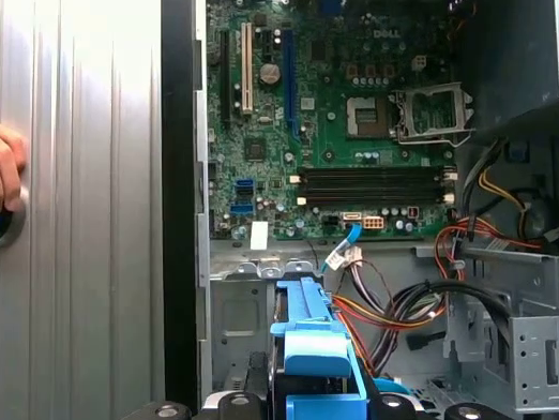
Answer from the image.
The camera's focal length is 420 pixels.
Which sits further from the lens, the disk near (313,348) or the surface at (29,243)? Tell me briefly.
Farther: the surface at (29,243)

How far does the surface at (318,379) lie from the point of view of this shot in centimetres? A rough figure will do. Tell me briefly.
Looks like 12 cm.

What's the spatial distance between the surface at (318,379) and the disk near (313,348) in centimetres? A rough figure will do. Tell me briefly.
1 cm or so.

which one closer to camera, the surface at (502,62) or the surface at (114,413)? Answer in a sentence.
The surface at (502,62) is closer to the camera.

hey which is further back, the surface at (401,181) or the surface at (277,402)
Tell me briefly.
Looks like the surface at (401,181).

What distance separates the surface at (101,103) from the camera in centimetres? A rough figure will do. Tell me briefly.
Close to 43 cm.

